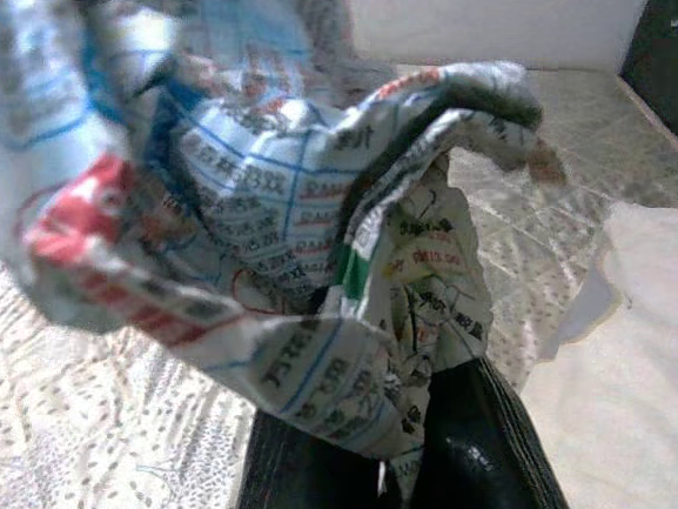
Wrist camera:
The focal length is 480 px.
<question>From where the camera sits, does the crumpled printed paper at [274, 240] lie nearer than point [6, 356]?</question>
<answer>Yes.</answer>
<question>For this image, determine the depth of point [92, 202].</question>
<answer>I'd estimate 5.4 cm.</answer>
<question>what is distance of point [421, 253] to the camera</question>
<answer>Close to 6.8 cm.</answer>
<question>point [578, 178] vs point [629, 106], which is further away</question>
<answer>Point [629, 106] is further.</answer>
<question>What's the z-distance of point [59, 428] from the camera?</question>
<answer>I'd estimate 44.9 cm.</answer>
